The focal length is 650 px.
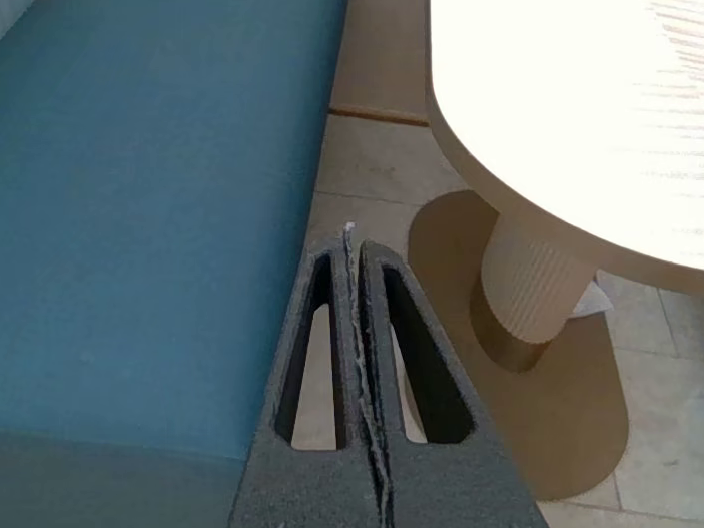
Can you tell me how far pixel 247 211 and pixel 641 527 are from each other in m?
0.85

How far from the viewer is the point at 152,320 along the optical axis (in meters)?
0.64

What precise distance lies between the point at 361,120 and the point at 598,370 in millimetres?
882

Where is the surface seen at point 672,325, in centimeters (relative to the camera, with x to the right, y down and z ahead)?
(65.1, 12.5, 140.3)

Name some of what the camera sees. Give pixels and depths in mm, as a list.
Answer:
- table (648,62): 507 mm

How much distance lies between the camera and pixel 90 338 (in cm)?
61.9

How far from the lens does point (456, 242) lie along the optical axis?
1429 mm

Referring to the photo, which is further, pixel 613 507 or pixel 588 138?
pixel 613 507

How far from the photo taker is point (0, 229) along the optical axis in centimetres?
70.1

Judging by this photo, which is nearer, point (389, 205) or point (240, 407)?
point (240, 407)

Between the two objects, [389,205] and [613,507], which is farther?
[389,205]

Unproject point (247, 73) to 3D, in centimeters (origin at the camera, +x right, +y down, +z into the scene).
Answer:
(-15.7, -28.3, 96.6)

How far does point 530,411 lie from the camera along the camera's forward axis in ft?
3.90

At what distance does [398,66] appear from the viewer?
168.0 centimetres

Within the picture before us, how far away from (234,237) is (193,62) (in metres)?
0.38

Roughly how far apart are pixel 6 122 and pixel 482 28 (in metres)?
0.65

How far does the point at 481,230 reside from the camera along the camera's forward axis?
145.6cm

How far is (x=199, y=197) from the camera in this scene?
77.0cm
